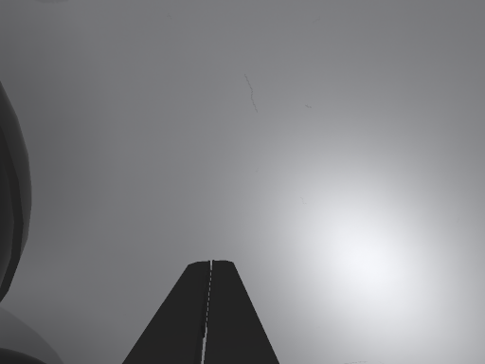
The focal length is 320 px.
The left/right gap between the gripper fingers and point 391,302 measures 11.0 centimeters right.
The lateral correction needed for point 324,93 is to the right.
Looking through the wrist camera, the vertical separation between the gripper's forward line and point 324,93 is 3.9 centimeters up.
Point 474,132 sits 15.4 centimeters from the gripper's fingertips.
